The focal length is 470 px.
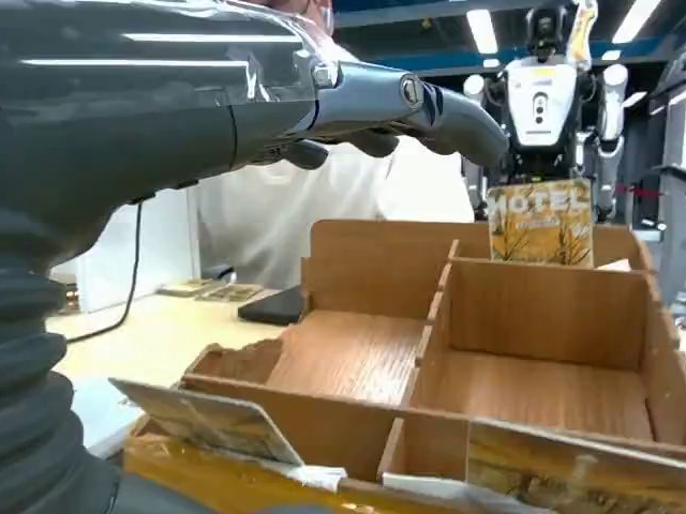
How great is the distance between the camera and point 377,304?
0.299 m

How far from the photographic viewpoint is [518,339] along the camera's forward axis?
0.805 ft

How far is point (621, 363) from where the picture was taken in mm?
229

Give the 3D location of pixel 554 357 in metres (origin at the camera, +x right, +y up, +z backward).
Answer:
(0.113, -0.054, -0.241)

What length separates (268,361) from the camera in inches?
10.32

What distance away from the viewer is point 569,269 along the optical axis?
22.8 centimetres

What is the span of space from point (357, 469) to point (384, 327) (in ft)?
0.365

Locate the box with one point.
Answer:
[553,321]

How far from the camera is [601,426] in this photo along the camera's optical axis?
19.9 centimetres

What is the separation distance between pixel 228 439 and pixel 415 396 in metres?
0.072

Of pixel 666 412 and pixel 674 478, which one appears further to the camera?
pixel 666 412

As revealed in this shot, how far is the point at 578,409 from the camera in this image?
8.23 inches

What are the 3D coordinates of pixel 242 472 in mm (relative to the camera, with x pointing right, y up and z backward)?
(-34, -75, -163)

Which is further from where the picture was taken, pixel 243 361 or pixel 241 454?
pixel 243 361

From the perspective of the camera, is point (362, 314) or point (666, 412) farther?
point (362, 314)

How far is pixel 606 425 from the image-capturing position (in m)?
0.200

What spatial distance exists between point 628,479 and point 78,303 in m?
0.661

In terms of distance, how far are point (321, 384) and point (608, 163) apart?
1.994 metres
